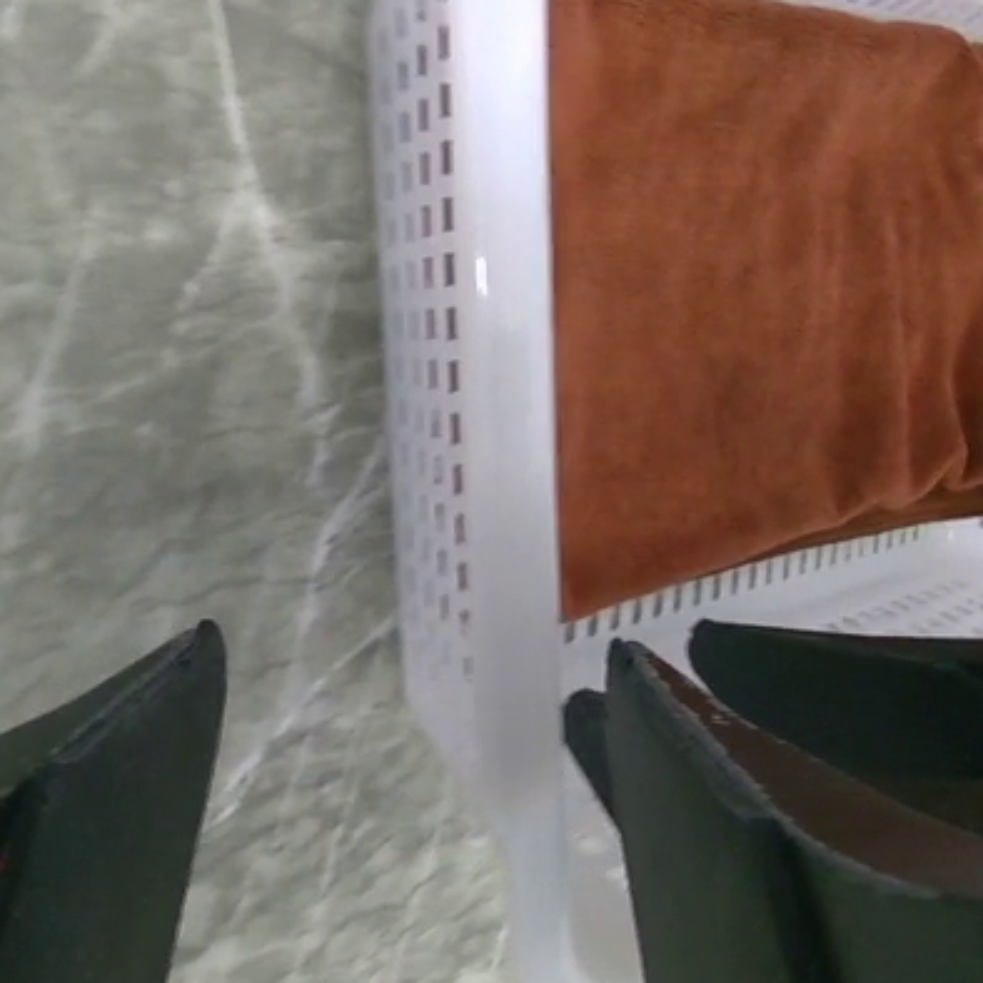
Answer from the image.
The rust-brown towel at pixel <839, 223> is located 243 millimeters from the end effector's fingertips.
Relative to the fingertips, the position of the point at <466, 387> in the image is higher.
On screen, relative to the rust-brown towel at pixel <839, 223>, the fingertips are lower.
